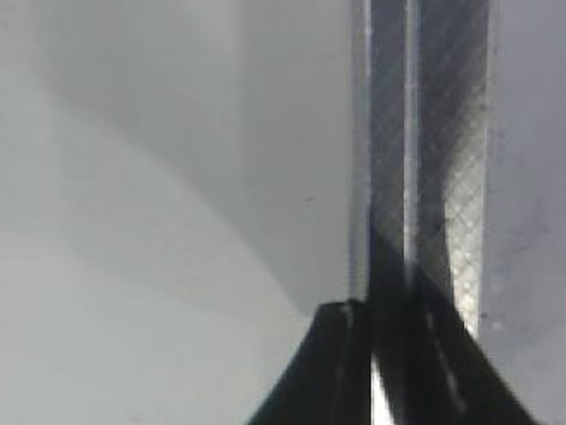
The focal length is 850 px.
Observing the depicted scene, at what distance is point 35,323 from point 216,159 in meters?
0.04

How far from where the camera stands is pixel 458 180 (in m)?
0.11

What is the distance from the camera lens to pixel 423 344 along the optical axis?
0.10 m

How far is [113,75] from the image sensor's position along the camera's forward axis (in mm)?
109

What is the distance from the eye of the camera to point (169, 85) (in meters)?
0.11

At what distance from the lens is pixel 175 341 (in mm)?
127

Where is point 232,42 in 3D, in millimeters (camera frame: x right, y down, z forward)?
(-6, -21, 107)

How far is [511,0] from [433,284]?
41 millimetres

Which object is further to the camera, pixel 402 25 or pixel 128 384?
pixel 128 384

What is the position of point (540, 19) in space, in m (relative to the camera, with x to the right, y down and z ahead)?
(0.032, -0.024, 0.103)

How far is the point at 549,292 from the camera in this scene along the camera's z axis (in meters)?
0.12

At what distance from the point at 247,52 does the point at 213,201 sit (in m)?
0.02

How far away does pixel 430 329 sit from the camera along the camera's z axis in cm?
10.6

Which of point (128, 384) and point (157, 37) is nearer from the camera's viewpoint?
point (157, 37)

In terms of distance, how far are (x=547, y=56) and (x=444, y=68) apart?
1.3cm

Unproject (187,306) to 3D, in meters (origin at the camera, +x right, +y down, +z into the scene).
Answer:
(-0.013, 0.013, 0.124)

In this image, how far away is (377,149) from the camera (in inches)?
4.37

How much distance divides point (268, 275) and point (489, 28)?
0.05 meters

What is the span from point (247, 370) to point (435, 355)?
0.125 ft

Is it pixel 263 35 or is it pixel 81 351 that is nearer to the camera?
pixel 263 35

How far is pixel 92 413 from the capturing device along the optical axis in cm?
13.2
